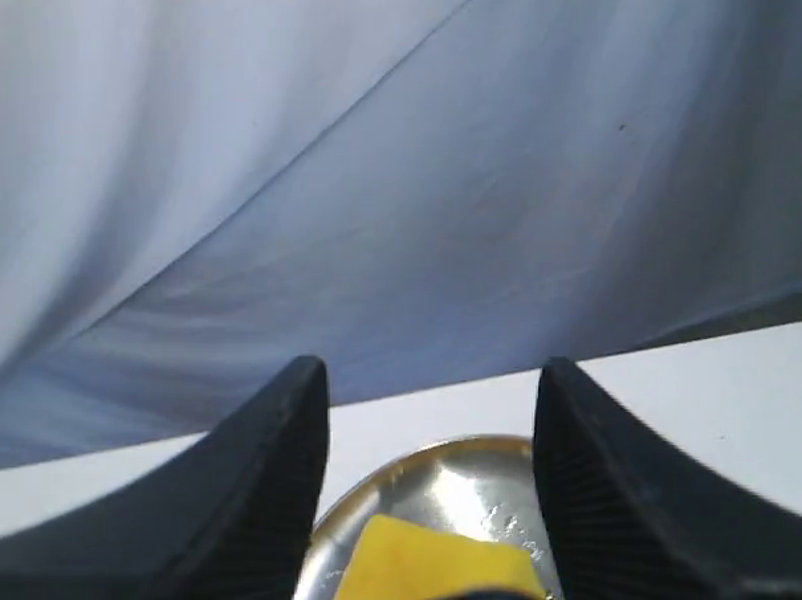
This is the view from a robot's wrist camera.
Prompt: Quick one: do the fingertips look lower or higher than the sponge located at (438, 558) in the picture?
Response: The fingertips are higher in the picture.

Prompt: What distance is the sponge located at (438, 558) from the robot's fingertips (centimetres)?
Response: The sponge located at (438, 558) sits 27.6 centimetres from the gripper's fingertips.

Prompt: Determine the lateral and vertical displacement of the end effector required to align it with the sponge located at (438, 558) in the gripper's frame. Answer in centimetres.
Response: The alignment correction needed for the sponge located at (438, 558) in the gripper's own frame is 0.9 centimetres right and 20.9 centimetres down.

